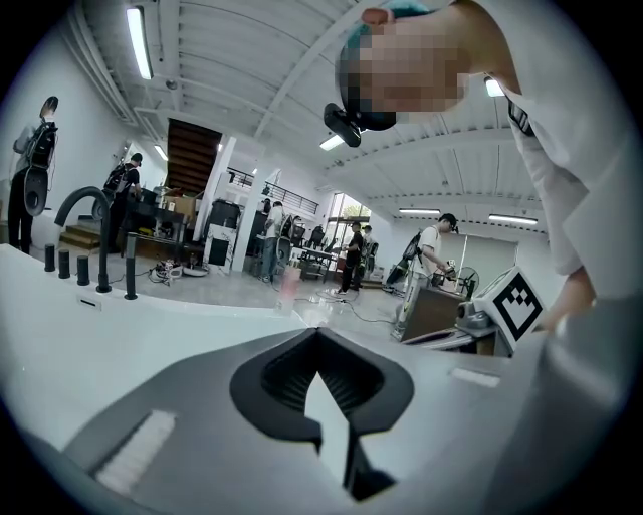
Input: which one closer to camera, the surface at (364, 222) or the surface at (400, 210)?
Output: The surface at (400, 210)
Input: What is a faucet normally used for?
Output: A faucet is used to control and pour running water.
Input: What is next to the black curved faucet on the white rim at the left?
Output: Short black posts.
Input: Depth of the point located at (289, 287) from the viewer?
Output: Approximately 1.8 feet
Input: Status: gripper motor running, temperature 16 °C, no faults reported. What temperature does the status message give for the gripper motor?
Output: The gripper motor temperature is 16 °C.
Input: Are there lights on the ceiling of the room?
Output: Yes, there are.
Input: What's the range from the camera to the surface at (348, 304)?
Output: Approximately 8.9 feet
Input: Need depth of the surface at (402, 175) from the camera.
Output: Approximately 9.5 feet
